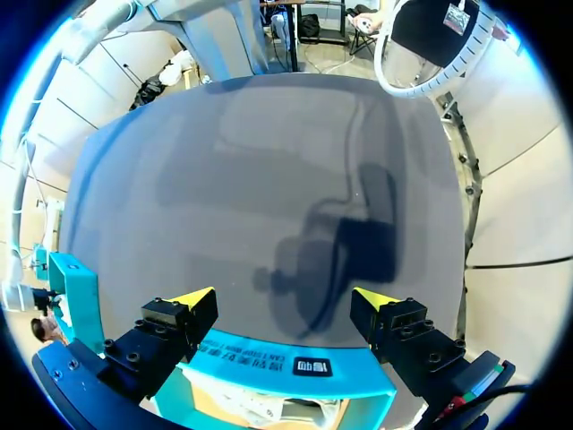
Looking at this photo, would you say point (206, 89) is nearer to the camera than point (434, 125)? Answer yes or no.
No.
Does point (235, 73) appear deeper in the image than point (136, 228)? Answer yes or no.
Yes.
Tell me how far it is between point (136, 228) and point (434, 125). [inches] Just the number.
32.3
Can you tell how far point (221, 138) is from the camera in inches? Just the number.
15.2
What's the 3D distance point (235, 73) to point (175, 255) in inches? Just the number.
32.6
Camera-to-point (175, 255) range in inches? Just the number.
13.5
